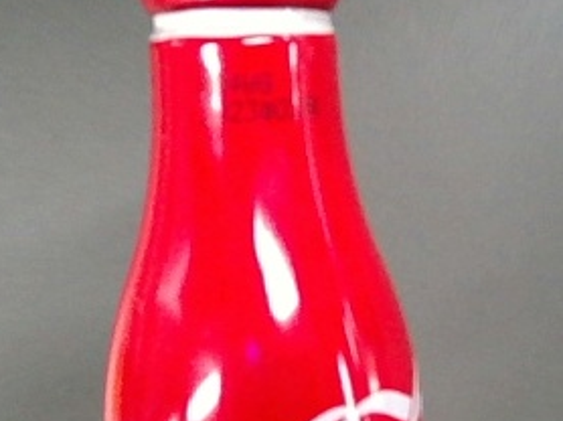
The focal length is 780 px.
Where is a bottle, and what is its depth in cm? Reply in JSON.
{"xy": [266, 405], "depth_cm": 11.0}
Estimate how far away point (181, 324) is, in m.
0.114
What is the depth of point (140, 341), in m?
0.119
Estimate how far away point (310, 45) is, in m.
0.114
